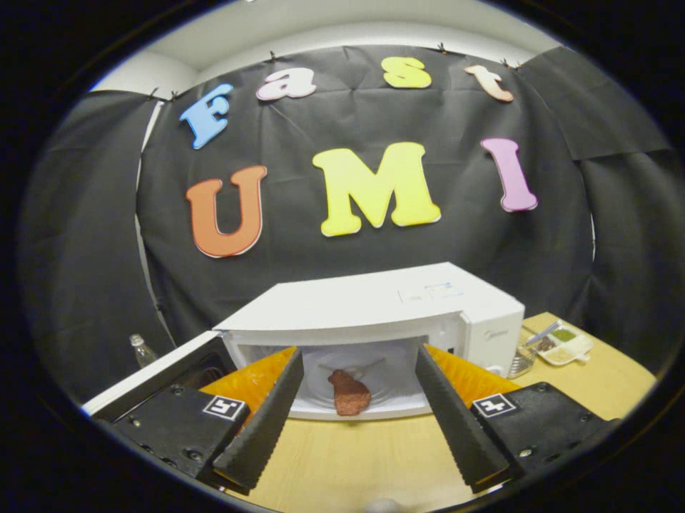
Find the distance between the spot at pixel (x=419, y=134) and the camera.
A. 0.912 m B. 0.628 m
B
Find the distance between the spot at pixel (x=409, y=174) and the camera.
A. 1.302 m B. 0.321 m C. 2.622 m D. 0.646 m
D
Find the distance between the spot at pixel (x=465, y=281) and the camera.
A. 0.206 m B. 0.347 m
B
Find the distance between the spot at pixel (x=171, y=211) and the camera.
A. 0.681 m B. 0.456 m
A
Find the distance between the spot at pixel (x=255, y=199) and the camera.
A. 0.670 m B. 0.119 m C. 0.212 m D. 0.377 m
A
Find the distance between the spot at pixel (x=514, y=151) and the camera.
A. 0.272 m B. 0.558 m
B
